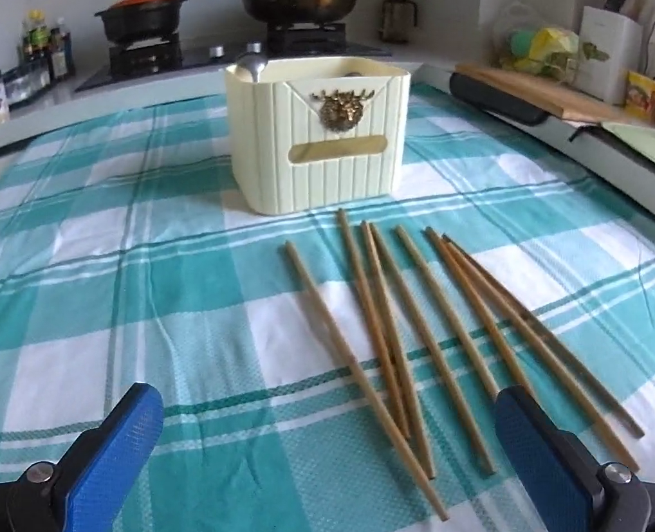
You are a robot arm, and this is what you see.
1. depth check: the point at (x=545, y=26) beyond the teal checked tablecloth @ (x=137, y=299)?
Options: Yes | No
Yes
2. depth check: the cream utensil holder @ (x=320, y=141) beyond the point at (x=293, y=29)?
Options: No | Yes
No
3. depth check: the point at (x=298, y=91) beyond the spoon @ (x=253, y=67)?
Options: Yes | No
No
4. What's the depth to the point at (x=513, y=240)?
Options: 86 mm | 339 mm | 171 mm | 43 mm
339 mm
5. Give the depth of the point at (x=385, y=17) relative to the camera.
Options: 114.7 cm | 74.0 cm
114.7 cm
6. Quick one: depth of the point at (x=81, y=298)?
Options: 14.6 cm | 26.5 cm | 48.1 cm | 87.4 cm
26.5 cm
